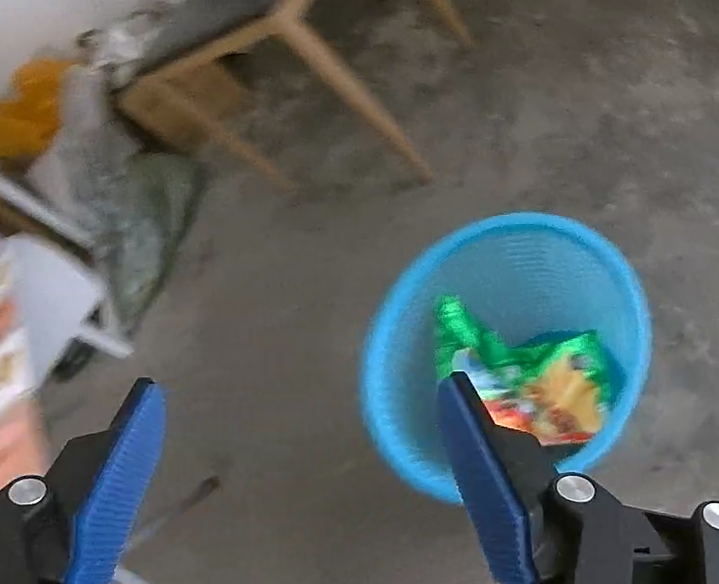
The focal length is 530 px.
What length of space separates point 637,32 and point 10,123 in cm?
185.8

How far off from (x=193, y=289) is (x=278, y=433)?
489 millimetres

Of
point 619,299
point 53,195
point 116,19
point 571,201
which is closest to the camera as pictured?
point 619,299

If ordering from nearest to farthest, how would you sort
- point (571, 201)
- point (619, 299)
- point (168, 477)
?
point (619, 299), point (571, 201), point (168, 477)

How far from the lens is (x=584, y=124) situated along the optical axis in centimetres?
74.4

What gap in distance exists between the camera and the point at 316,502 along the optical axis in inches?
29.42

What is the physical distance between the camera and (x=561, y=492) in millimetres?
76

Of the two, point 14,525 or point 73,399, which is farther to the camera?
point 73,399

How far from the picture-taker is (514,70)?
88.0 centimetres

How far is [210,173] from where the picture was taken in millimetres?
1390

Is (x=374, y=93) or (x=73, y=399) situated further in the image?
(x=73, y=399)

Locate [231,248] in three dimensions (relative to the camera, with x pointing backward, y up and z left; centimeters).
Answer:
(-117.0, 9.8, 29.0)

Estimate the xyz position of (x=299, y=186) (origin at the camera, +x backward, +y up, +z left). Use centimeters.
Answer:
(-111.8, 22.9, 12.8)

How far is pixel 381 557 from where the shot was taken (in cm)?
64.9

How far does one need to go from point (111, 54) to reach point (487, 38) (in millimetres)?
1058

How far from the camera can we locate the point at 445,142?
0.913m

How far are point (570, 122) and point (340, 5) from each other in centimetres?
93.7

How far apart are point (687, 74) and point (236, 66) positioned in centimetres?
141.5

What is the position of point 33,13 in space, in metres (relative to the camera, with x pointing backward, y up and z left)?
(-1.555, 1.097, 1.265)

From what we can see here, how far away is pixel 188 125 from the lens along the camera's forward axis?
4.767 ft

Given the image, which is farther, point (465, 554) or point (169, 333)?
point (169, 333)

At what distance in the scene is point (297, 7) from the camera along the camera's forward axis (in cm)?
62.7

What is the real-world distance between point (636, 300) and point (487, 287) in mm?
185
